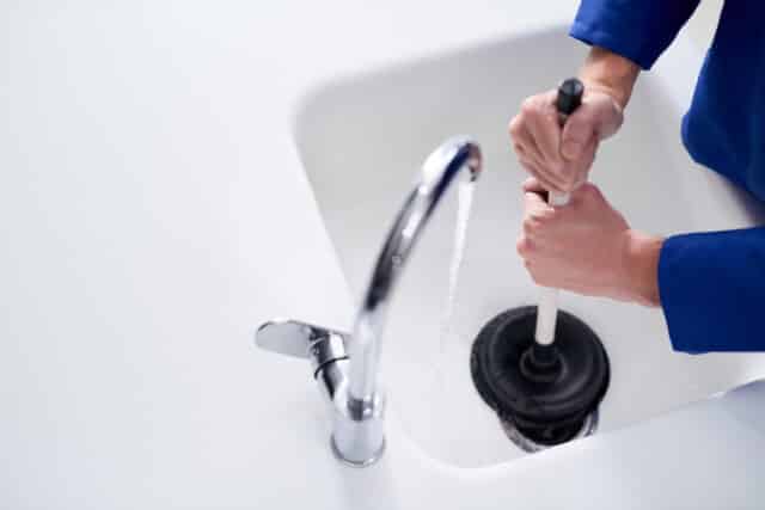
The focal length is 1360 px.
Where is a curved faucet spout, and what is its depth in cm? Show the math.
Pixel: (401, 252)
Edges: (350, 395), (456, 137)
Size in pixels = √((456 − 350)² + (395 − 137)²) = 279 px
Actual size ≈ 21.1 cm
Distance from the camera = focal length × actual size / size in pixels = 1360 × 21.1 / 279 = 102.9 cm
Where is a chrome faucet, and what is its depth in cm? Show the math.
Pixel: (363, 345)
Edges: (332, 450), (447, 140)
Size in pixels = √((447 − 332)² + (450 − 140)²) = 331 px
Actual size ≈ 28.5 cm
Distance from the camera = focal length × actual size / size in pixels = 1360 × 28.5 / 331 = 117.1 cm
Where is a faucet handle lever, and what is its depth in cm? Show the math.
Pixel: (303, 340)
Edges: (256, 332), (344, 350)
Size in pixels = √((344 − 256)² + (350 − 332)²) = 90 px
Actual size ≈ 8.3 cm
Distance from the camera = focal length × actual size / size in pixels = 1360 × 8.3 / 90 = 125.4 cm
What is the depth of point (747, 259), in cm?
131.6
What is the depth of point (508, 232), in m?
1.83
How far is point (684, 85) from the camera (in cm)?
167.9
